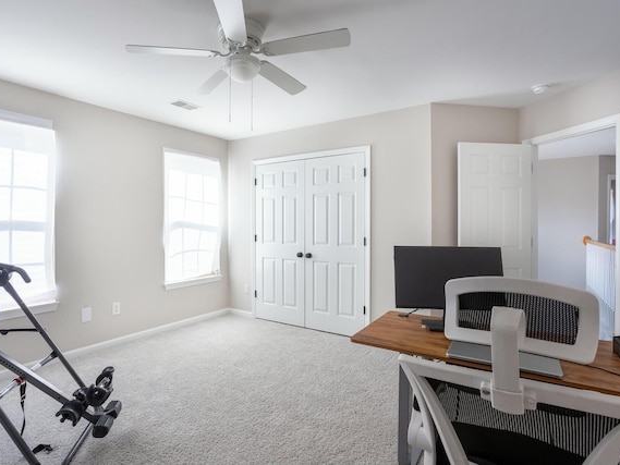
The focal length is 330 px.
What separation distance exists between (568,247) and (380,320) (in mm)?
6137

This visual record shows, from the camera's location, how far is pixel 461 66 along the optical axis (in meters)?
2.65

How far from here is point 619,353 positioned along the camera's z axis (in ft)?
4.53

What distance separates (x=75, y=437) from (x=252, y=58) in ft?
8.49

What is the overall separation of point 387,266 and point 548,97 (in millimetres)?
2277

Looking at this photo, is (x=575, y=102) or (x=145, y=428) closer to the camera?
(x=145, y=428)

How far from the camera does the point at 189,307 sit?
173 inches

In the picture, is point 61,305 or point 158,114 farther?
point 158,114

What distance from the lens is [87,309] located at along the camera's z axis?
11.1ft

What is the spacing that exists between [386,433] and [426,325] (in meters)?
0.84

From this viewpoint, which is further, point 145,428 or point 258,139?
point 258,139

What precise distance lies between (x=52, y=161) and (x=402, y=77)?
10.8ft

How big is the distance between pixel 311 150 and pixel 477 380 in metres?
3.66

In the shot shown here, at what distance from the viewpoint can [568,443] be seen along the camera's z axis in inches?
37.6

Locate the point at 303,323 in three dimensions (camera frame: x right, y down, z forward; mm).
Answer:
(-87, 1182, 4311)

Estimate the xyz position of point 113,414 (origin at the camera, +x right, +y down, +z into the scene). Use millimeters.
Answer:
(-1239, 1149, 2088)

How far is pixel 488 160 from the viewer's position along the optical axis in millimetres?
3425

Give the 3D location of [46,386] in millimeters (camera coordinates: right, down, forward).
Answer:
(-1418, 826, 1772)

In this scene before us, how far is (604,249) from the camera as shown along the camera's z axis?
4.18 metres

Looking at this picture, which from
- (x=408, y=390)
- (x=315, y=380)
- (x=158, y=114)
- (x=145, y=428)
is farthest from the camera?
(x=158, y=114)

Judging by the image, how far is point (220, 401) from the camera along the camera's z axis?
249cm

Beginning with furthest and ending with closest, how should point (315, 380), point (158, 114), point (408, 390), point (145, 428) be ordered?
1. point (158, 114)
2. point (315, 380)
3. point (145, 428)
4. point (408, 390)

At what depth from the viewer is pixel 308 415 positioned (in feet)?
7.57
